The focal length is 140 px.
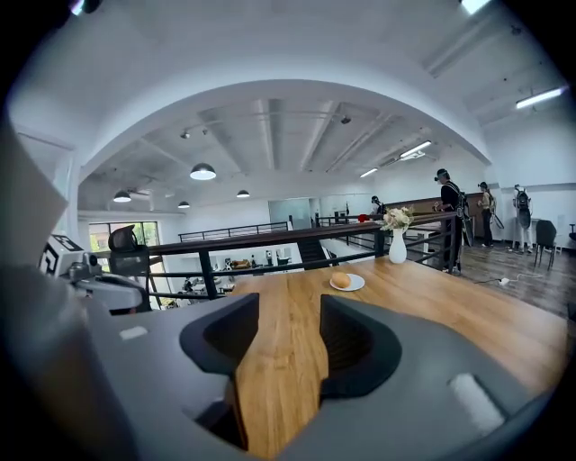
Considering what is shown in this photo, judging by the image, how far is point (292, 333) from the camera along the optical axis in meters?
0.311

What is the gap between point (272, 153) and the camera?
4572 millimetres

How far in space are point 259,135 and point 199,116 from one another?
1.762 metres

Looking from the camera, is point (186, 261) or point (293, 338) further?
point (186, 261)

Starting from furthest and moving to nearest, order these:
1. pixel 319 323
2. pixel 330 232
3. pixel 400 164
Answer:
1. pixel 400 164
2. pixel 330 232
3. pixel 319 323

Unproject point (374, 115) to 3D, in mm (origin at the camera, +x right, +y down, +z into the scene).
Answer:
(2037, -2676, 2402)

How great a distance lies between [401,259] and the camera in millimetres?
626

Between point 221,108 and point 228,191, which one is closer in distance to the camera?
point 221,108

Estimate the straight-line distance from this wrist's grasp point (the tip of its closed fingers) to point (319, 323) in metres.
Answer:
0.337

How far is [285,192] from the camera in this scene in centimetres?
616.8

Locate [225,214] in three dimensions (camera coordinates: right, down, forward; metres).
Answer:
(-3.082, -0.576, 6.098)

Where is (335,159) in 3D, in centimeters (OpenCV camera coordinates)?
(191.1, -284.4, 527.1)

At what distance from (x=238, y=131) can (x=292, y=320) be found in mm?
4264

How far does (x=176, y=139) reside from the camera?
2619 mm

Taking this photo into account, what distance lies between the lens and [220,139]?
3.214 m

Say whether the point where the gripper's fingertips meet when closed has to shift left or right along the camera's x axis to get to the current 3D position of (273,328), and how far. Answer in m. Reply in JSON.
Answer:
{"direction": "left", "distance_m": 0.042}

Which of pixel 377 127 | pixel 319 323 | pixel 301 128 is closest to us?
pixel 319 323

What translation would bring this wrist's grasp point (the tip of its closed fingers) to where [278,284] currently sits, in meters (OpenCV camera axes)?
(-0.049, 0.225, 0.521)

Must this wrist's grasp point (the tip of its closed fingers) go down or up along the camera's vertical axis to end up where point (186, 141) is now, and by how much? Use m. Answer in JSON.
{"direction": "up", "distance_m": 2.420}

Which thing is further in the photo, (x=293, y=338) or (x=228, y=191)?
(x=228, y=191)

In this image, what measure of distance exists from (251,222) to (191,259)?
12.139 ft

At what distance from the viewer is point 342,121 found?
202.7 cm

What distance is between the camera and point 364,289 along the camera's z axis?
47.6 cm

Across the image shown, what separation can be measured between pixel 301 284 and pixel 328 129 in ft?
13.540

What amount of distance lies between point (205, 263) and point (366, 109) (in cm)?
395.5

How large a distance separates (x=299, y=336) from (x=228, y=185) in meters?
6.713

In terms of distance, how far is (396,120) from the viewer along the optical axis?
2.301 metres
